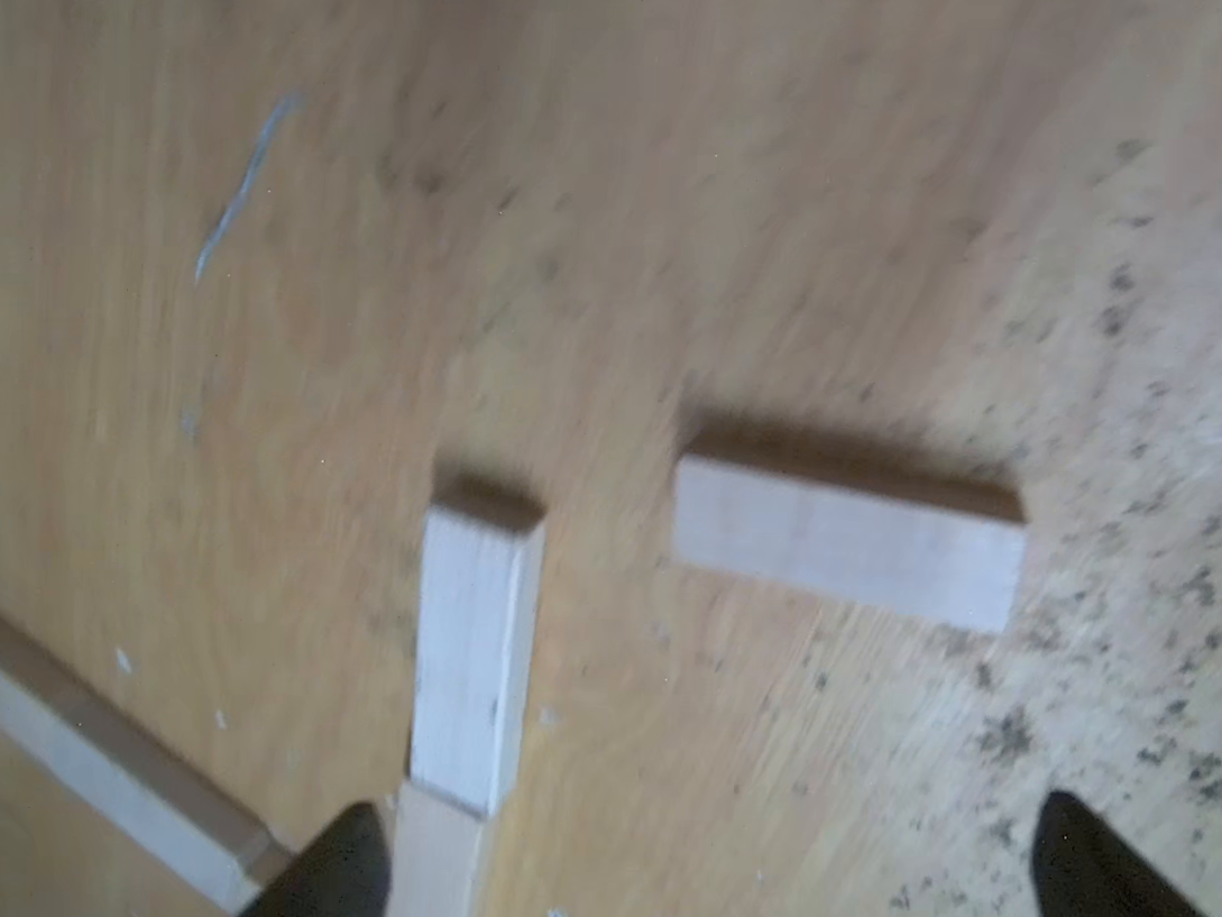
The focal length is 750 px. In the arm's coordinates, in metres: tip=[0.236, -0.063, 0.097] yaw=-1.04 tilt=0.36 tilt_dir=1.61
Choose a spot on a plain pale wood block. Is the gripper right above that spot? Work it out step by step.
Plain pale wood block: at (916, 559)
Going straight down, the gripper lands at: (801, 562)
Gap right in the picture: about 0.023 m
Gap up in the picture: about 0.005 m
Picture right, in the arm's axes = (cos(yaw), sin(yaw)) = (cos(-1.04), sin(-1.04)) = (0.506, -0.862)
Picture up, in the arm's axes = (-sin(yaw), cos(yaw)) = (0.862, 0.506)
Move = gap right * picture right + gap up * picture up = 0.023 * (0.506, -0.862) + 0.005 * (0.862, 0.506) = (0.016, -0.017) m
Goal = tip + move = (0.236, -0.063) + (0.016, -0.017) = (0.252, -0.080) m
Distance to move = sqrt(0.016^2 + (-0.017)^2) = 0.023 m
Lined up (within 0.02 m)? 0.023 >= 0.02, so no
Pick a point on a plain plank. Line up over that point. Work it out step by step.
Plain plank: at (437, 853)
Going straight down, the gripper lands at: (801, 562)
Gap right in the picture: about -0.109 m
Gap up in the picture: about -0.115 m
Picture right, in the arm's axes = (cos(yaw), sin(yaw)) = (cos(-1.04), sin(-1.04)) = (0.506, -0.862)
Picture up, in the arm's axes = (-sin(yaw), cos(yaw)) = (0.862, 0.506)
Move = gap right * picture right + gap up * picture up = -0.109 * (0.506, -0.862) + (-0.115) * (0.862, 0.506) = (-0.154, 0.036) m
Goal = tip + move = (0.236, -0.063) + (-0.154, 0.036) = (0.082, -0.027) m
Distance to move = sqrt((-0.154)^2 + 0.036^2) = 0.158 m
Lined up before the move (within 0.02 m)? 0.158 >= 0.02, so no
